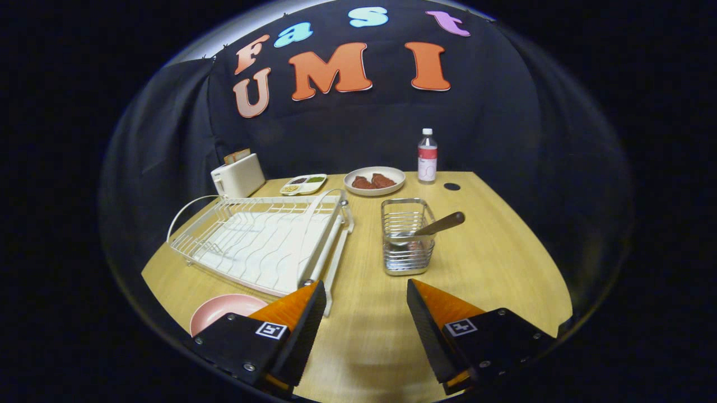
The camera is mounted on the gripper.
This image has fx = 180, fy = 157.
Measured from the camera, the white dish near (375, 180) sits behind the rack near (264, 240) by nine inches.
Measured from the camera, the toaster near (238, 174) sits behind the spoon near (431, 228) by twelve inches.
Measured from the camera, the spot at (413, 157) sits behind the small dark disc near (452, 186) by seven inches.
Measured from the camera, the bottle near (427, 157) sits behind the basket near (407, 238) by eleven inches.
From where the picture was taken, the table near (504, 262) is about nine inches away.
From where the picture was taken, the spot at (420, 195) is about nineteen inches away.
